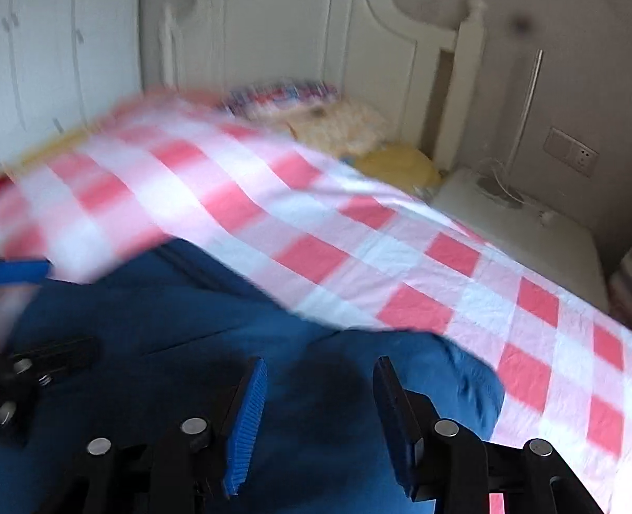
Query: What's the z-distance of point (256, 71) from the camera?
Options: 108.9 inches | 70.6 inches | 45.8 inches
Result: 45.8 inches
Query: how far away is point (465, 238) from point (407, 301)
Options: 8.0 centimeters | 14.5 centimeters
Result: 14.5 centimeters
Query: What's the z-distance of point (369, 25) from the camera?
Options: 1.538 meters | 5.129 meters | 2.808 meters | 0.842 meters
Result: 0.842 meters
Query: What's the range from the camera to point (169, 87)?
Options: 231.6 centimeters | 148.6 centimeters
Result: 148.6 centimeters
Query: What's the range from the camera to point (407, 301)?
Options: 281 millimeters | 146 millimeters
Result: 281 millimeters
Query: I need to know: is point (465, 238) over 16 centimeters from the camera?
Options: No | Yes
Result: Yes
